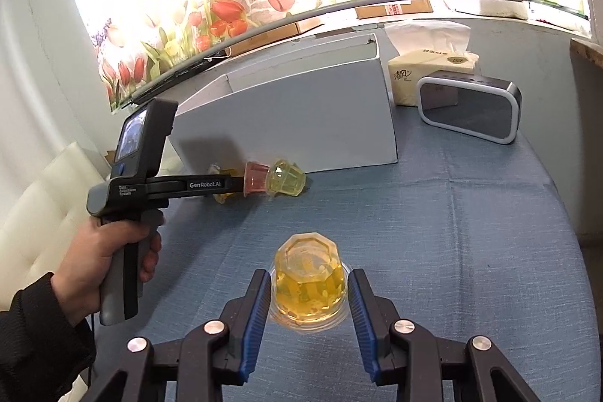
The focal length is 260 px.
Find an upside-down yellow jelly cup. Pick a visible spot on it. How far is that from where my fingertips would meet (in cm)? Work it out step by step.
Where the fingertips would meet: pixel (308, 281), depth ≈ 12.9 cm
Upside-down yellow jelly cup: pixel (310, 284), depth ≈ 10.8 cm
Forward = object depth - fingertip depth = 10.8 - 12.9 = -2.1 cm
Right of the fingertips ≈ 0.0 cm
Down from the fingertips ≈ -0.5 cm
Straight-line distance = √(forward² + right² + down²) = √((-2.1)² + 0.0² + (-0.5)²) = 2.2 cm
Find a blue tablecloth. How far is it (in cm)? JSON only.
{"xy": [462, 256], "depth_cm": 17.4}
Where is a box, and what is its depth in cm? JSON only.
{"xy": [295, 115], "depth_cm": 26.4}
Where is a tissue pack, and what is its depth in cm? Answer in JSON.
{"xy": [406, 79], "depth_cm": 34.2}
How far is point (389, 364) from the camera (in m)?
0.064
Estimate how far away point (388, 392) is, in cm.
12.5
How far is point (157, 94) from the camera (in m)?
0.729
